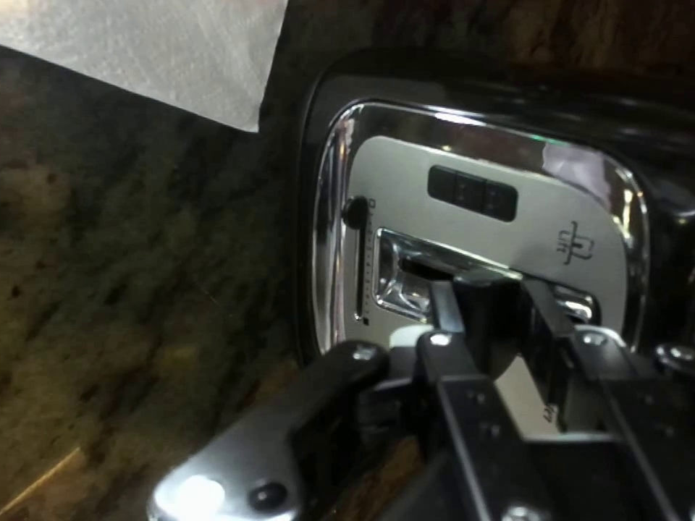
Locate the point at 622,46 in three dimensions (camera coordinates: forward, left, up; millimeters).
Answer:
(442, -236, 184)

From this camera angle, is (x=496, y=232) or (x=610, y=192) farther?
(x=496, y=232)

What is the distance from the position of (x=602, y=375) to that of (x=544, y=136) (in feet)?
0.28

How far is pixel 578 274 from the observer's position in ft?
0.52

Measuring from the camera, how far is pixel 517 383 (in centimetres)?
18.0

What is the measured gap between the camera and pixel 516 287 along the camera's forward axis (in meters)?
0.16

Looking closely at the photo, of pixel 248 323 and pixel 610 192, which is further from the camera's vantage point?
pixel 248 323

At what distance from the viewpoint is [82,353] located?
21.8 centimetres

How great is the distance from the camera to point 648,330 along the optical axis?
14.8 cm

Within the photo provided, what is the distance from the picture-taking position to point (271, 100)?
0.792ft

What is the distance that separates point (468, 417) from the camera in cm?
9.1

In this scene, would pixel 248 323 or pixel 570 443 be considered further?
pixel 248 323

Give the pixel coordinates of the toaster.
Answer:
(565,108)

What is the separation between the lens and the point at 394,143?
0.659 ft

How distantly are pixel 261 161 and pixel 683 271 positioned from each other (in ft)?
0.58

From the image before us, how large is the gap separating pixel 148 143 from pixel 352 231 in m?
0.09

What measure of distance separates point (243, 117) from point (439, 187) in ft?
0.30

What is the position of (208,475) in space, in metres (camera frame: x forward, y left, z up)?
(0.087, 0.022, -0.034)
